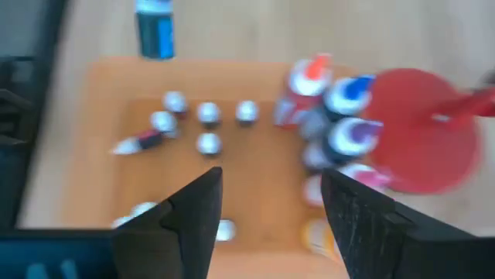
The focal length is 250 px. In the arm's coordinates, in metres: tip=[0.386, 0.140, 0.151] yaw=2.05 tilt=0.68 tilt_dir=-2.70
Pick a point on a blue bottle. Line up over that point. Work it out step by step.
Blue bottle: at (155, 28)
Spot straight below the gripper: (251, 205)
Error right in the picture: about -0.058 m
Error up in the picture: about 0.076 m
Picture right, in the arm's axes = (cos(yaw), sin(yaw)) = (cos(2.05), sin(2.05)) = (-0.461, 0.887)
Picture up, in the arm's axes = (-sin(yaw), cos(yaw)) = (-0.887, -0.461)
Move = error right * picture right + error up * picture up = -0.058 * (-0.461, 0.887) + 0.076 * (-0.887, -0.461) = (-0.041, -0.086) m
New position = tip + move = (0.386, 0.140) + (-0.041, -0.086) = (0.345, 0.054) m
Length of the move = sqrt((-0.041)^2 + (-0.086)^2) = 0.095 m
Lined up before the move (within 0.02 m)? 0.095 >= 0.02, so no
